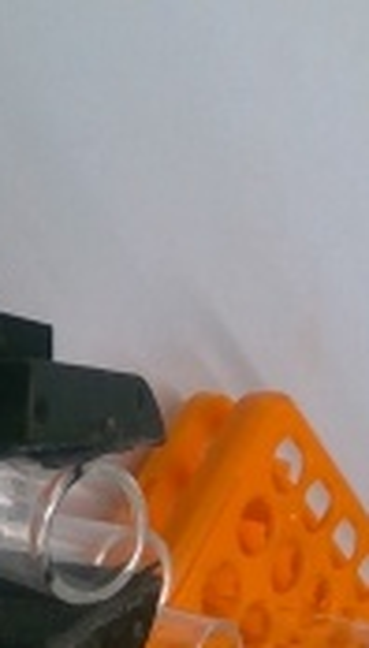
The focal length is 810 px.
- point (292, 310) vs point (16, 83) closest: point (16, 83)
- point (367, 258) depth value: 37.3 cm
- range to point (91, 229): 25.3 cm
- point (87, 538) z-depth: 9.4 cm
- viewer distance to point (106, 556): 9.4 cm
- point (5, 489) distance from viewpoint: 9.3 cm
